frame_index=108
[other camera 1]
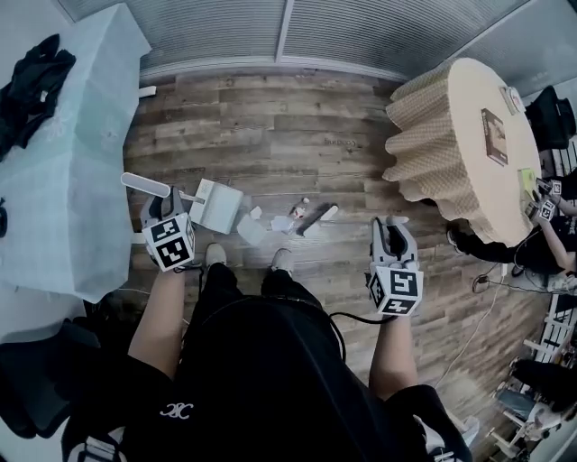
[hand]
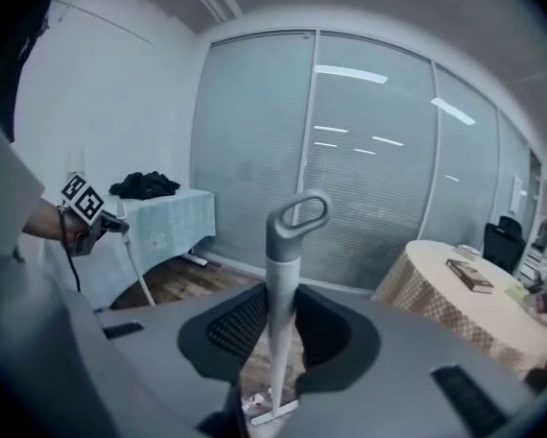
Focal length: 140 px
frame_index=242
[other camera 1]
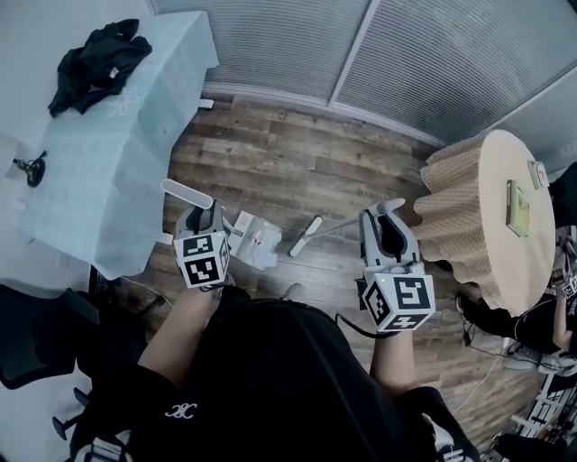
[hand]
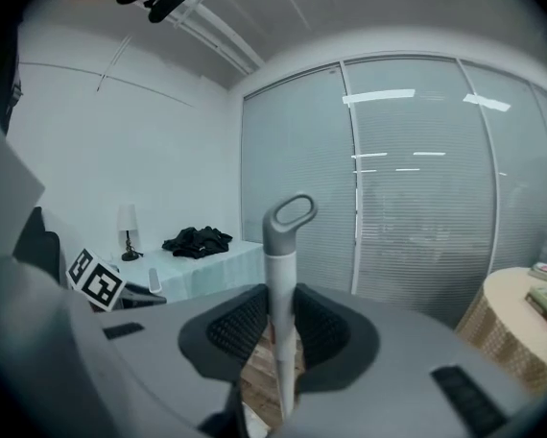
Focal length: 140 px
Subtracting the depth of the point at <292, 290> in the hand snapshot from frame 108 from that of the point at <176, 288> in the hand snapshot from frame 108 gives 974 mm.
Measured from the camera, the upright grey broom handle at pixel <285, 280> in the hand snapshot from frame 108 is 98 mm away.
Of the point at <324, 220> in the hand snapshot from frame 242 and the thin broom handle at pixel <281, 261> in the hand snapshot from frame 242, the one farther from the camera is the point at <324, 220> in the hand snapshot from frame 242.
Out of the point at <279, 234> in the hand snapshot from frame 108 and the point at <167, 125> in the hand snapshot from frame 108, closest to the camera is the point at <279, 234> in the hand snapshot from frame 108.
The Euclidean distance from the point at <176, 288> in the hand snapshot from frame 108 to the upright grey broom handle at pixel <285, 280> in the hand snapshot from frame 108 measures 1410 mm.
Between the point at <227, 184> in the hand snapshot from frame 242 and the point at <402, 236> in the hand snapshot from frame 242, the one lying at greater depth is the point at <227, 184> in the hand snapshot from frame 242.
